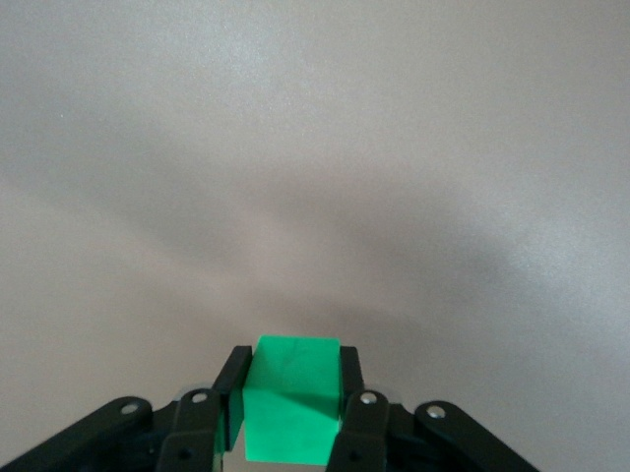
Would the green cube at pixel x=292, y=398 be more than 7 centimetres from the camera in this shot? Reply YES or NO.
YES
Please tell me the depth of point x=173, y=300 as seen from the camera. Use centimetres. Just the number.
27.2
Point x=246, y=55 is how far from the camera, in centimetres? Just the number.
22.9
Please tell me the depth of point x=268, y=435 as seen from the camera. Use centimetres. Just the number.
13.7
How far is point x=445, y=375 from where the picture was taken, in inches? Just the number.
10.6
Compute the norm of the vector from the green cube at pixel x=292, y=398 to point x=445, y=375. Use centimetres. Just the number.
17.5
